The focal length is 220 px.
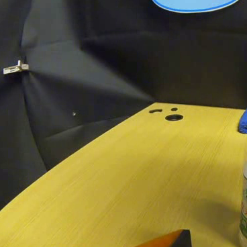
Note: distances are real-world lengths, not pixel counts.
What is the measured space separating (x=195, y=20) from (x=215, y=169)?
0.440m

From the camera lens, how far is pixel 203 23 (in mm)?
499

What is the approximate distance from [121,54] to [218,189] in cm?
55.8

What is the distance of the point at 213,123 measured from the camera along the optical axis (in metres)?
0.530

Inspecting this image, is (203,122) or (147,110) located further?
(147,110)

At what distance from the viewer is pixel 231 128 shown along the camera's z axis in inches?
19.00

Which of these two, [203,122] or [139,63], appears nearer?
[203,122]

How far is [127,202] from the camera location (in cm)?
32.2

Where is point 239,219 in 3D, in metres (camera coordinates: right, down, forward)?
(0.140, 0.148, 0.230)

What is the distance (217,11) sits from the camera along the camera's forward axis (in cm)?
45.7

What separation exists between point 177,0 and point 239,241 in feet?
2.034

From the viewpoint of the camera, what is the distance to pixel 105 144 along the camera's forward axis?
0.525m

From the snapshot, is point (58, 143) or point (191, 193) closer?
point (191, 193)

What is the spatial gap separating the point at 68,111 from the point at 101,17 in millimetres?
361

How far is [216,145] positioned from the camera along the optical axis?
421 millimetres

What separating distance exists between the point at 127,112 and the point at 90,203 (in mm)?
475

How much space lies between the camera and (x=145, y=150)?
46.3 centimetres

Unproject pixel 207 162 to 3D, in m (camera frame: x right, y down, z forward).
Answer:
(0.154, 0.084, 0.374)

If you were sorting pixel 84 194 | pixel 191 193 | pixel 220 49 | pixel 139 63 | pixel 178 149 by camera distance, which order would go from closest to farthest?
pixel 191 193, pixel 84 194, pixel 178 149, pixel 220 49, pixel 139 63

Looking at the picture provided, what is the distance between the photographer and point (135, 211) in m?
0.300

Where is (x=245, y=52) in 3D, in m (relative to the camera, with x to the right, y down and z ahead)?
(0.300, -0.224, 0.478)

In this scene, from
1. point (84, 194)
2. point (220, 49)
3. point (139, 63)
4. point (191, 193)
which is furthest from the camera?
point (139, 63)

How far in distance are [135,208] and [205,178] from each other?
0.134 meters
